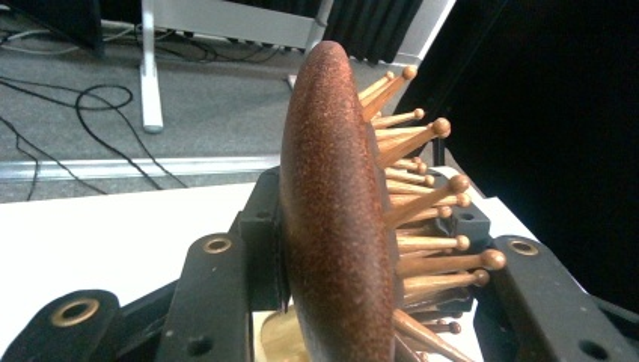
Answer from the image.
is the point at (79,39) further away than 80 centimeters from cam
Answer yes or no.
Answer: Yes
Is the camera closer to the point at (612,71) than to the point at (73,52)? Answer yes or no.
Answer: Yes
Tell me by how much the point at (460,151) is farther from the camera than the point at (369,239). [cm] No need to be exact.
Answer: 134
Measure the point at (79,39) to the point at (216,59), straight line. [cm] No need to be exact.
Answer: 63
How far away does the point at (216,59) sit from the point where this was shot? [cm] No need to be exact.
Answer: 177
